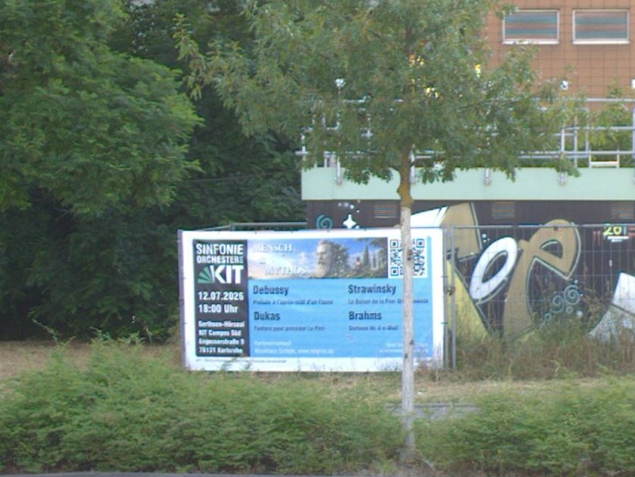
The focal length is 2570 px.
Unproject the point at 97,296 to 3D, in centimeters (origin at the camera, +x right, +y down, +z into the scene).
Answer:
(-344, 90, 4034)

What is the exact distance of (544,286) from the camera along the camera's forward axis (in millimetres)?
32397

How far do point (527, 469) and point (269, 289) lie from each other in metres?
10.8

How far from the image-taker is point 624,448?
69.4ft

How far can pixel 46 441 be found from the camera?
901 inches

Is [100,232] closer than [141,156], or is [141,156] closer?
[141,156]

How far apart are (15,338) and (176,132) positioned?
9143 millimetres

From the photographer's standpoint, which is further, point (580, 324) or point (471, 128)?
point (580, 324)

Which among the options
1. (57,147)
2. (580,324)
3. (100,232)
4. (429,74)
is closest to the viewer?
(429,74)

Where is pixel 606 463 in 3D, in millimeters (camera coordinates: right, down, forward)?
(2395, 1847, 21186)

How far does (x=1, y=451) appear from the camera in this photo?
75.4 ft

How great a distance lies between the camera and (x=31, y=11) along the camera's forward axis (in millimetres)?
33470

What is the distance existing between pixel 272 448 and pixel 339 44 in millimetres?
3534

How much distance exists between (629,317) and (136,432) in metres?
10.8

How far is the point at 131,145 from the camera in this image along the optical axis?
113ft

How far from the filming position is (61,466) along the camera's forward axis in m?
22.9

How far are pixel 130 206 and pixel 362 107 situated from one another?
19.0 m

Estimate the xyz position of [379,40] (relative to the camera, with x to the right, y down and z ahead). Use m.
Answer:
(0.51, -1.63, 21.32)

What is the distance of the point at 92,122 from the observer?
34.4m

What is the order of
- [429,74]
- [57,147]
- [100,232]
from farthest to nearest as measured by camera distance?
[100,232], [57,147], [429,74]

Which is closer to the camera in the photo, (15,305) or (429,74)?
(429,74)

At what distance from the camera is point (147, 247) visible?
39.9 meters

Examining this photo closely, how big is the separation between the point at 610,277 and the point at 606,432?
11.1 metres
